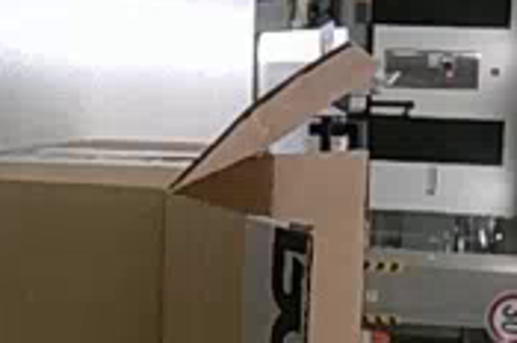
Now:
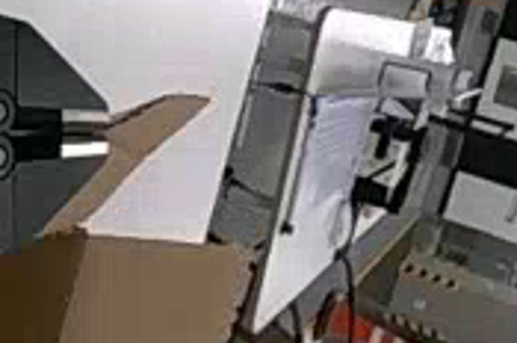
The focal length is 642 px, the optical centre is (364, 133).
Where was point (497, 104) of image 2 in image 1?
[392, 87]
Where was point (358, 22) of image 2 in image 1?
[280, 40]
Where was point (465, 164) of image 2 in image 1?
[375, 152]
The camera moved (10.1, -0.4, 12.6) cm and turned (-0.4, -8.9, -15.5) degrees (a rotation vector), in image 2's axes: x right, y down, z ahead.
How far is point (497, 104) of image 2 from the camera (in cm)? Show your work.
Match in image 1: (392, 87)
Lens distortion: small
With the camera's turn undone = (392, 87) rotated by (0.4, 8.9, 15.5) degrees = (504, 105)
Shift in x = 504 - 497 = 7 px, too small to triangulate
Depth: about 959.3 cm
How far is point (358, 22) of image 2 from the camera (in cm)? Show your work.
Match in image 1: (280, 40)
Lens distortion: small
With the camera's turn undone = (280, 40) rotated by (0.4, 8.9, 15.5) degrees = (407, 30)
Shift in x = 407 - 358 = 49 px
Pixels from centre = 407 - 364 = 43 px
Depth = (focal length * move right - pixels from centre * move ahead) / shift = (642 * 10.1 - 43 * 12.6) / 49 = (6484.2 - 541.8) / 49 = 5942.4 / 49 = 121.3 cm
